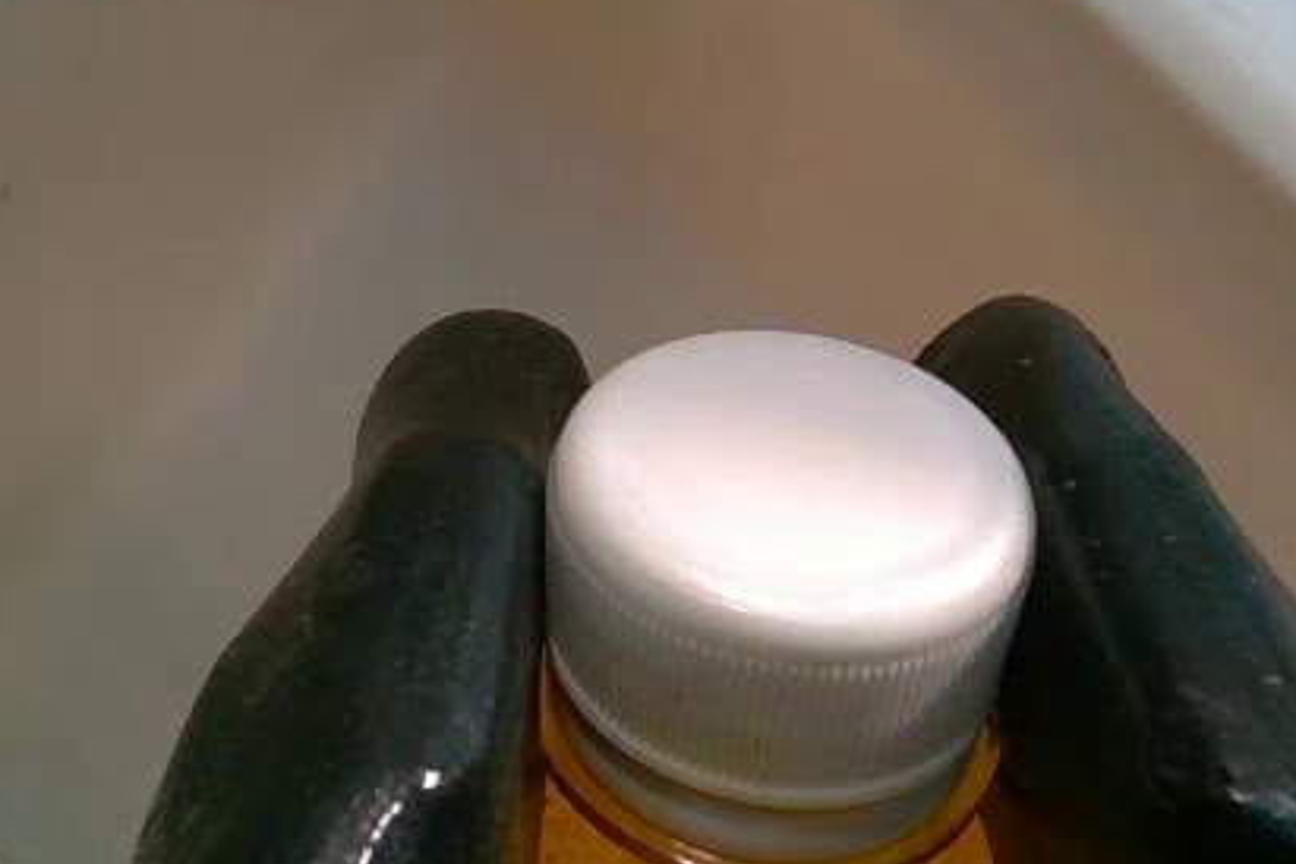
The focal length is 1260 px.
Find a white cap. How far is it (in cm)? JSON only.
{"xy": [789, 543], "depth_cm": 6.5}
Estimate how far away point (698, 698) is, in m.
0.06
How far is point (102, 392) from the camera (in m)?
0.23
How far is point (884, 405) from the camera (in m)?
0.07
